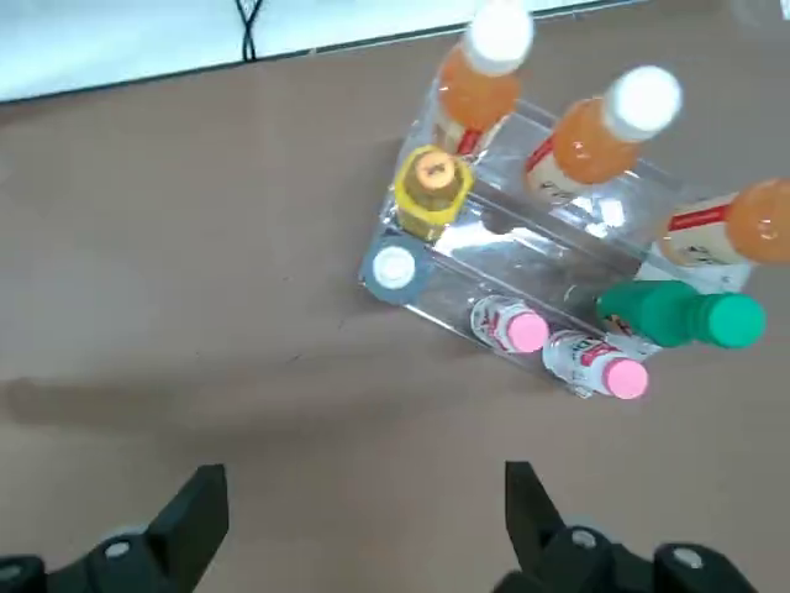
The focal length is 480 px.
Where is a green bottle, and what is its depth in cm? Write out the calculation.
Pixel: (664, 311)
Edge pixels: (680, 345), (681, 282)
Size in the image = √((681 - 680)² + (345 - 282)²) = 63 px
Physical size ≈ 5.8 cm
Distance from the camera = focal length · physical size / size in the image = 480 · 5.8 / 63 = 44.2 cm
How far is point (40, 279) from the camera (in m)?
0.678
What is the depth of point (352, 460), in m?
0.673
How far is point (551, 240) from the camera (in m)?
0.610
